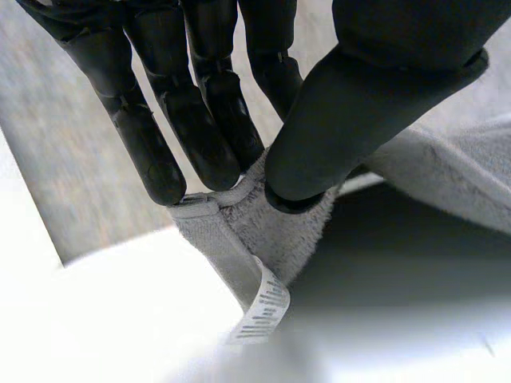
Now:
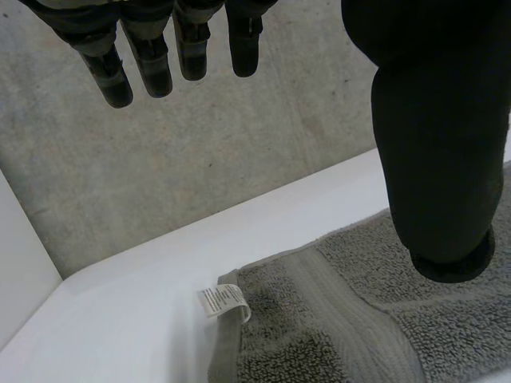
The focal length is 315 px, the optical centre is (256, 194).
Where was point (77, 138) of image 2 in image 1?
[90, 121]
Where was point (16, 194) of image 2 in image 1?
[23, 174]
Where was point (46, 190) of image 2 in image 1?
[54, 172]
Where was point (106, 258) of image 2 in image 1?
[109, 247]
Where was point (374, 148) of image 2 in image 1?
hidden
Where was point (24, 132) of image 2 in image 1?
[37, 112]
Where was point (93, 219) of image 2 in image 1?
[99, 205]
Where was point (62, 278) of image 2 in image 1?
[63, 265]
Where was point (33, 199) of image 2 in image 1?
[41, 180]
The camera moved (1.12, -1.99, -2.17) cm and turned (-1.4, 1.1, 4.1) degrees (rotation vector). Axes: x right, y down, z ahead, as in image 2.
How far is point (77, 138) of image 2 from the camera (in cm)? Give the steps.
Match in image 1: (90, 121)
Lens distortion: small
With the camera's turn undone = (90, 121) rotated by (1.4, -1.1, -4.1) degrees = (76, 125)
Disparity in y = 125 - 138 = -13 px
Pixels from centre = 125 - 194 = -69 px
Depth = (focal length * move down - pixels from centre * move ahead) / disparity = (315 * (-1.99) - (-69) * (-2.17)) / (-13) = (-626.85 - 149.73) / (-13) = -776.58 / (-13) = 59.7 cm
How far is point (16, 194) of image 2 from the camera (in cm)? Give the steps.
Match in image 1: (23, 174)
Lens distortion: small
With the camera's turn undone = (23, 174) rotated by (1.4, -1.1, -4.1) degrees = (12, 183)
Disparity in y = 183 - 194 = -11 px
Pixels from centre = 183 - 194 = -11 px
Depth = (focal length * move down - pixels from centre * move ahead) / disparity = (315 * (-1.99) - (-11) * (-2.17)) / (-11) = (-626.85 - 23.87) / (-11) = -650.72 / (-11) = 59.2 cm
